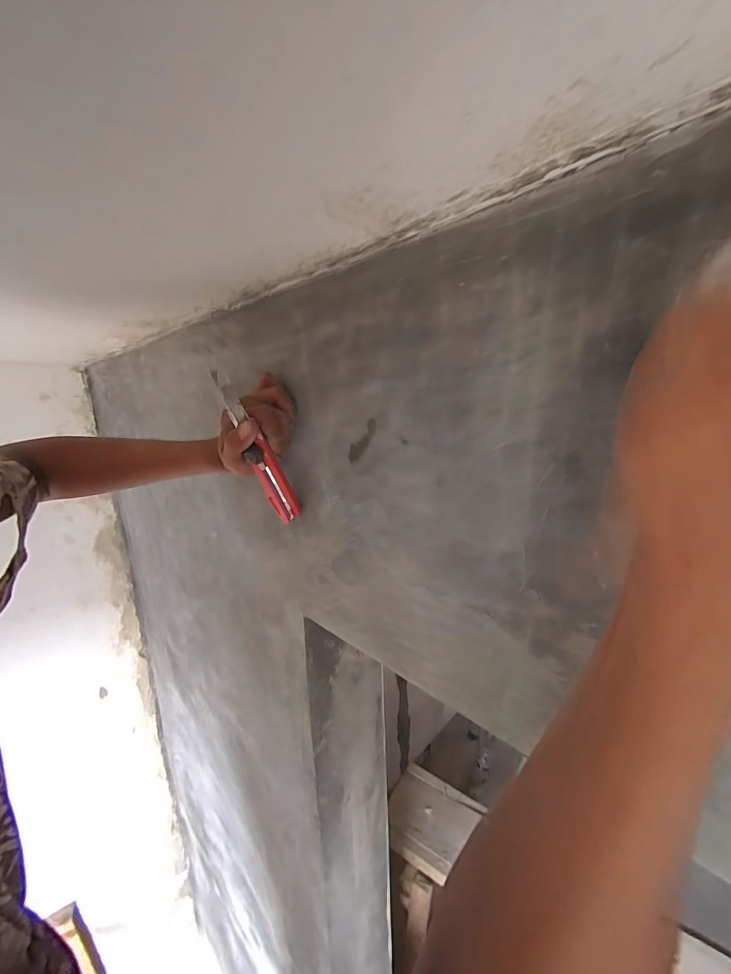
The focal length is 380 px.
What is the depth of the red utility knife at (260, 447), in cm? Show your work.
Edge pixels: (210, 371), (294, 518)
Actual size across the line of sight ≈ 17.8 cm
Size in pixels = sqrt((294 - 210)^2 + (518 - 371)^2) = 169 px
Distance = focal length * actual size / size in pixels = 380 * 17.8 / 169 = 40.0 cm
